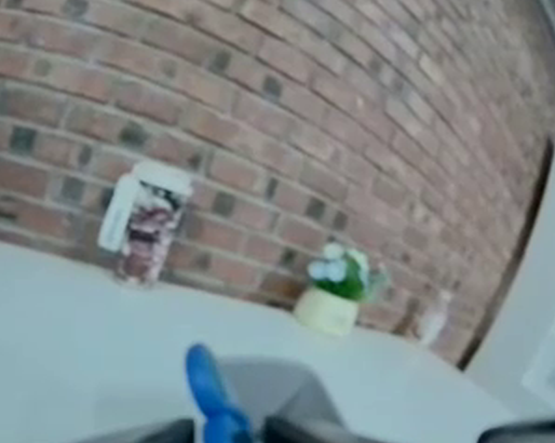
Checking pixel column 25, row 177 against pixel column 477, row 319, the farther from the camera turns out to be pixel column 477, row 319.
Looking through the camera, pixel column 395, row 406 is about 34.9 cm away.
Pixel column 4, row 347 lies at roughly 15.1 cm from the camera.
From the viewpoint of this photo, pixel column 319, row 121 is 56.6 cm away.
Relative to the camera, pixel column 161, row 259 sits at a depth of 38.9 cm.
Pixel column 395, row 406 and pixel column 319, row 121 are 51.6 cm apart.
The direct distance between pixel column 161, row 259 and pixel column 25, row 177 works out to 26.4 cm.
The camera is separated from pixel column 86, row 226 by 40.0 cm.
